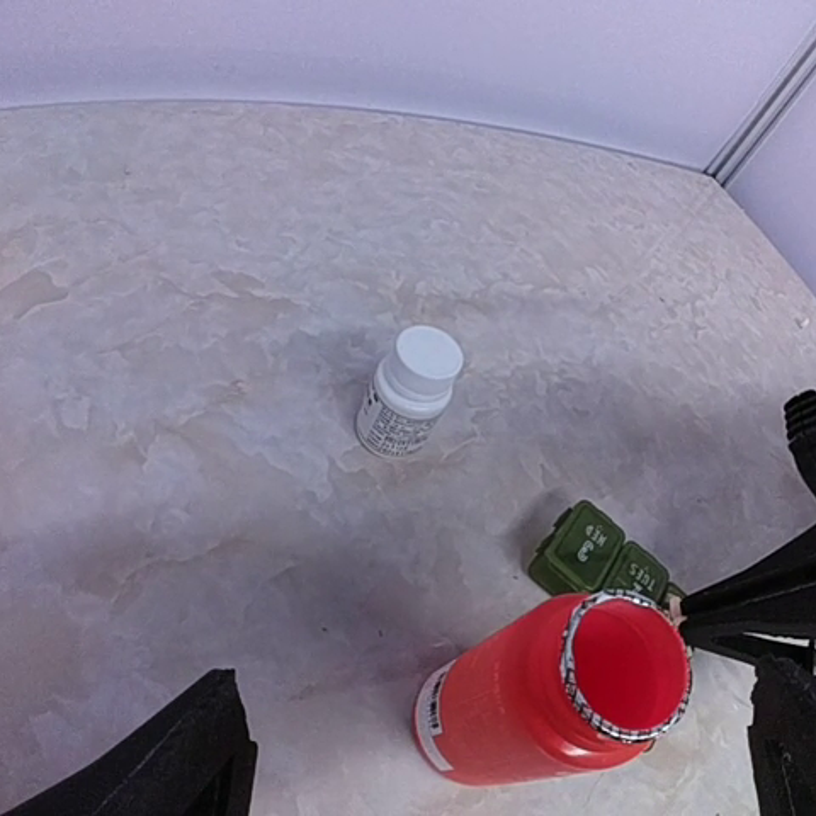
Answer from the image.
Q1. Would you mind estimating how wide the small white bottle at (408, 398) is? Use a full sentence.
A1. Side to side, the width of the small white bottle at (408, 398) is about 3.1 cm.

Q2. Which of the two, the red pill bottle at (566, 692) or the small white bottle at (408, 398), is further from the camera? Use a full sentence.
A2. Comparing how far the red pill bottle at (566, 692) and the small white bottle at (408, 398) are from the camera, the farther is the small white bottle.

